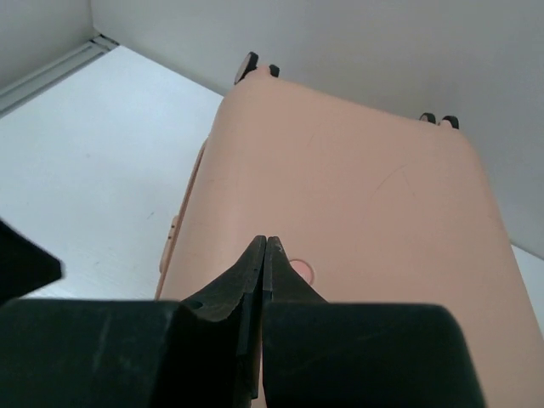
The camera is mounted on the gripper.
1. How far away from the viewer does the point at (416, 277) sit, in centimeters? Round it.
29
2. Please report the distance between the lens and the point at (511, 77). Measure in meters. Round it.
0.49
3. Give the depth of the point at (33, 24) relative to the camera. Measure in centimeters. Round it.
62
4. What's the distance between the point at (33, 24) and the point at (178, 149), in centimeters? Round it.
36
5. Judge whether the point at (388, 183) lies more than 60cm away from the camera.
No
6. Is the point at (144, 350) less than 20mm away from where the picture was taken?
No
